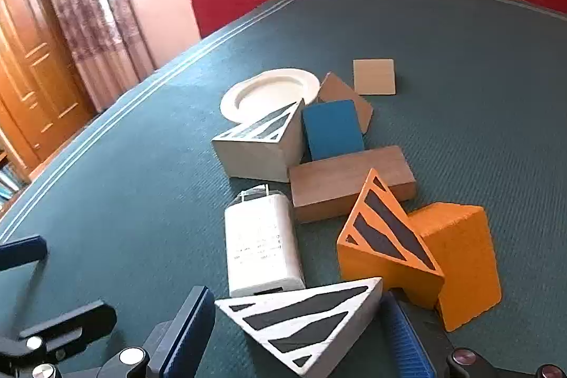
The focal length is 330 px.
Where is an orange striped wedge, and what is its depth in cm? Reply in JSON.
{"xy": [388, 242], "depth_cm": 11.0}
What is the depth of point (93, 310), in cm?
12.3
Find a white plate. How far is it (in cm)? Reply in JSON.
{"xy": [269, 92], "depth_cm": 21.1}
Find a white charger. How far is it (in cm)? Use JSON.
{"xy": [264, 242], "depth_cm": 13.0}
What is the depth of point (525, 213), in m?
0.134
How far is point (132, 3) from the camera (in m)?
1.478
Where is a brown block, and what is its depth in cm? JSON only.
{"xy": [351, 182], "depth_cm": 15.2}
